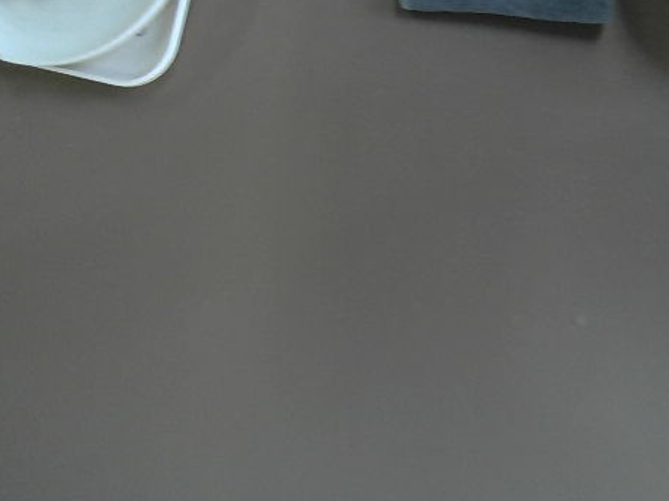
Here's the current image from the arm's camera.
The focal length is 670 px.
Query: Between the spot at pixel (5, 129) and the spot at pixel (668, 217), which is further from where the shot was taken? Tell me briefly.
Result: The spot at pixel (5, 129) is the more distant one.
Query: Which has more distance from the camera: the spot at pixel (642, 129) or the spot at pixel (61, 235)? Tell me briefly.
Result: The spot at pixel (61, 235) is further away.
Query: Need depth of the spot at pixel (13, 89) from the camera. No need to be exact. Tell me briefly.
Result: It's 465 mm away.
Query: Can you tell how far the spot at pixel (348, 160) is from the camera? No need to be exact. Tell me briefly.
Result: Maybe 407 mm.
